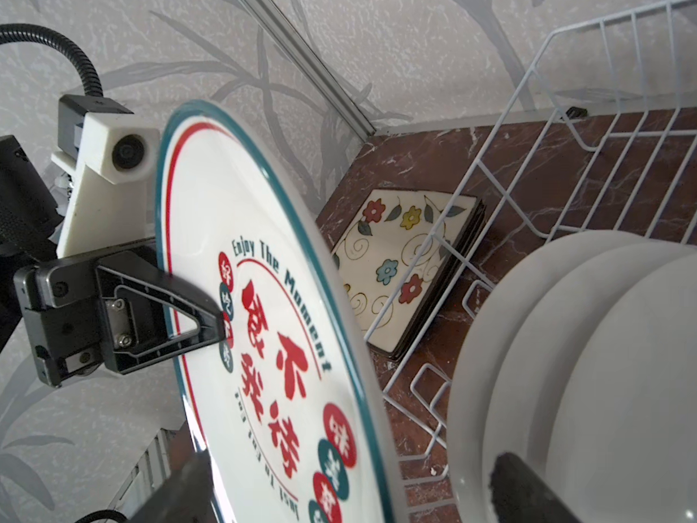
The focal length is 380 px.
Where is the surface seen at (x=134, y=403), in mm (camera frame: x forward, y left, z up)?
(737, 410, -254)

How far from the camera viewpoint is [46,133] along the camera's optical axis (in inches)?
23.02

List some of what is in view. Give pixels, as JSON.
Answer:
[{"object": "square flowered plates", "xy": [396, 266]}]

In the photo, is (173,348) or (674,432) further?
(173,348)

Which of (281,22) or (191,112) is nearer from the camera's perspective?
(191,112)

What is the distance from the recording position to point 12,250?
0.782 ft

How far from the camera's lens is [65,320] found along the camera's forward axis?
8.18 inches

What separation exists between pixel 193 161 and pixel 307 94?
700 mm

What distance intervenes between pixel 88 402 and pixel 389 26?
0.796m

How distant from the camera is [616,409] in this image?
15.0cm

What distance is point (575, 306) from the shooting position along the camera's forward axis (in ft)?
0.571

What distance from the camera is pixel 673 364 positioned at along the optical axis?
0.498 ft

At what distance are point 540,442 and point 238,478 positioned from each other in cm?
14.4

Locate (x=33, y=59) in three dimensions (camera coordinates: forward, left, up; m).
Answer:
(0.560, 0.471, 0.283)

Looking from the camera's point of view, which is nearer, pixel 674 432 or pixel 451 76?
pixel 674 432

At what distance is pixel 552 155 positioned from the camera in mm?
464

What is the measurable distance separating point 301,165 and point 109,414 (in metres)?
0.581

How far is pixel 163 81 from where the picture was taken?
654mm
